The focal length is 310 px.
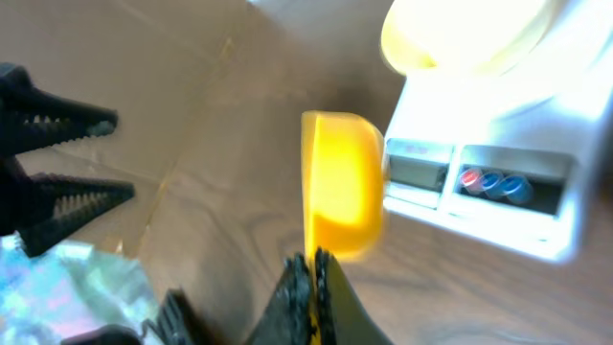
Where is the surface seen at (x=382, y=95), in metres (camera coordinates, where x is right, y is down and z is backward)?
(0.091, -0.086, -0.356)

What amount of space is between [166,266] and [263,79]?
0.441m

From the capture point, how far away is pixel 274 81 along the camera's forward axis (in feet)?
1.929

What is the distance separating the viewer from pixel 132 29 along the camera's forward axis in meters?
0.769

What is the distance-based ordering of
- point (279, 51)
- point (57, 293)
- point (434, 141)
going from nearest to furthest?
point (434, 141) < point (279, 51) < point (57, 293)

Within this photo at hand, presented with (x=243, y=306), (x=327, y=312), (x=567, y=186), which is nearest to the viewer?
(x=327, y=312)

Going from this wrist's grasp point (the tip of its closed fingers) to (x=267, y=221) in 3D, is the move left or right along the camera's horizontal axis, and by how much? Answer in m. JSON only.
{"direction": "left", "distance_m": 0.050}

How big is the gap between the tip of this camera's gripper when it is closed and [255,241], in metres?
0.358

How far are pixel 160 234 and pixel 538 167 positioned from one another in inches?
30.22

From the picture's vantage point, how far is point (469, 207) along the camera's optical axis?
0.223 m

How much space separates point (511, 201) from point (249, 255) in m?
0.332

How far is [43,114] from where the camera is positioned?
18.8 cm

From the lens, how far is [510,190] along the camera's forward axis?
8.08 inches

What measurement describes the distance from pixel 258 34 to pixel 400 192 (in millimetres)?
627

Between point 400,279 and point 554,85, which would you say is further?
point 400,279

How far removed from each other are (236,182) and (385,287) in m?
0.352

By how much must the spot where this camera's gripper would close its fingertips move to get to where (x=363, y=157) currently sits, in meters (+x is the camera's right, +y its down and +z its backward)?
(0.021, -0.040, -0.016)

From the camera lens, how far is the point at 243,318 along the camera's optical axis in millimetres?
395

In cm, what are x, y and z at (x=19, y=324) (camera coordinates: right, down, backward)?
(-67.8, 36.7, -73.9)

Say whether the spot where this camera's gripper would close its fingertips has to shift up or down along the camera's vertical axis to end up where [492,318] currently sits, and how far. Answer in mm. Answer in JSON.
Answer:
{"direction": "down", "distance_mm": 62}

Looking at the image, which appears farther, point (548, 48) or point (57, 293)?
point (57, 293)

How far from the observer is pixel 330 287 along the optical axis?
2.81 inches

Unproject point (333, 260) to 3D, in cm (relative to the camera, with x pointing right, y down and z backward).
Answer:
(0.8, 2.4, -8.5)

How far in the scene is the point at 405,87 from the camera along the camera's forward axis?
0.995 ft

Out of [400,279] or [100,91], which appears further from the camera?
[100,91]

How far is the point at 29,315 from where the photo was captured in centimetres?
74.7

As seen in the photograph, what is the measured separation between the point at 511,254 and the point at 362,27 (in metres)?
0.350
